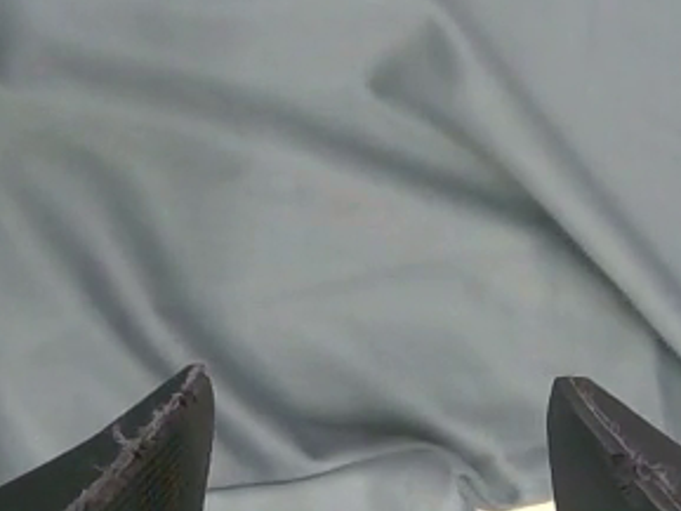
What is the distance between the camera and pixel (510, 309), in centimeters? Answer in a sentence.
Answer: It's about 33.1 cm away.
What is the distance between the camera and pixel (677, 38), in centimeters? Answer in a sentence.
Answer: It's about 33.7 cm away.
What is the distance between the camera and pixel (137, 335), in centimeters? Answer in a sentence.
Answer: It's about 28.8 cm away.
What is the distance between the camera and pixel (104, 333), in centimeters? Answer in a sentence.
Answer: It's about 28.4 cm away.
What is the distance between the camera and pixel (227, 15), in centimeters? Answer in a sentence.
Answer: It's about 28.1 cm away.
